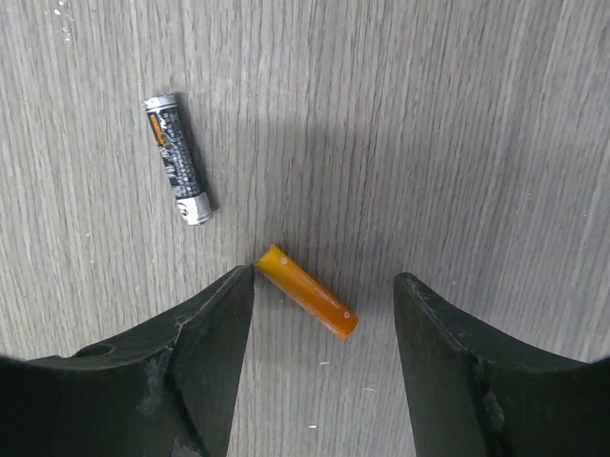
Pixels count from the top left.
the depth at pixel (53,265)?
approx. 16.2 centimetres
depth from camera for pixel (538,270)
approx. 14.5 centimetres
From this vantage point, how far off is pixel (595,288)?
approx. 14.5 centimetres
